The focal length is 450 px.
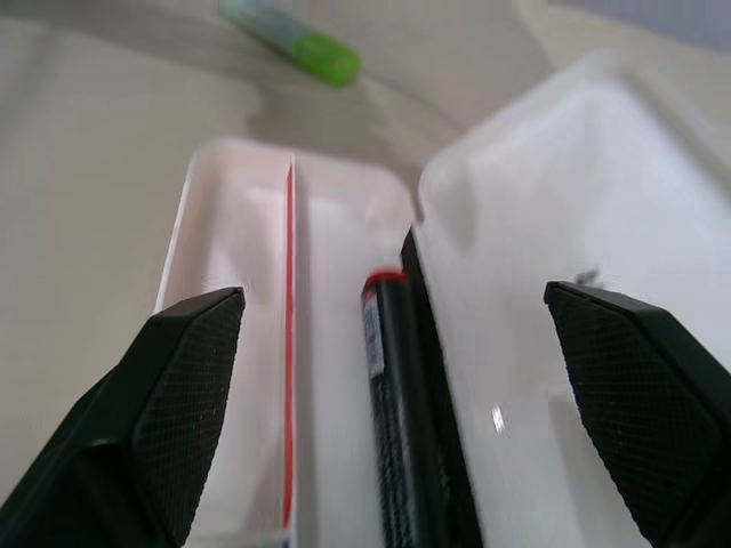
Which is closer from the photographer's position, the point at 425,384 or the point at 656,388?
the point at 656,388

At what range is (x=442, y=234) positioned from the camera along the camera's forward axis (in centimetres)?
18.0

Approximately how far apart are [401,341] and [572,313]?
0.200 feet

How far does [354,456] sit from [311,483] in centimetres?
1.6

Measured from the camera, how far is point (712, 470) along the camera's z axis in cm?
5.8

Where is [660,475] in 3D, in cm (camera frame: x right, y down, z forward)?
(4.5, 3.0, 6.6)

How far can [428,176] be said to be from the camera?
0.196 meters

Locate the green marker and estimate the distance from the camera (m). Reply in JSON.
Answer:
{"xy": [295, 35], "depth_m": 0.272}

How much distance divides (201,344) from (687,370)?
0.246 feet

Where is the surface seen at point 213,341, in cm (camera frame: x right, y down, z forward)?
(-2.7, 1.3, 8.3)

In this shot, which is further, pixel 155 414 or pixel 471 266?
pixel 471 266

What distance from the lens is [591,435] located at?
85 mm

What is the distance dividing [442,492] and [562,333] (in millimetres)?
57

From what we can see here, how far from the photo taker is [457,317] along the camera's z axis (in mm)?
159

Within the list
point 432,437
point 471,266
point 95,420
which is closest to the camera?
point 95,420

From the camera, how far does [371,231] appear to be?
0.659 feet

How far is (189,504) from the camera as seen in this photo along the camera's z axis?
7.1 cm

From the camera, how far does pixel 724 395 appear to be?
0.061m
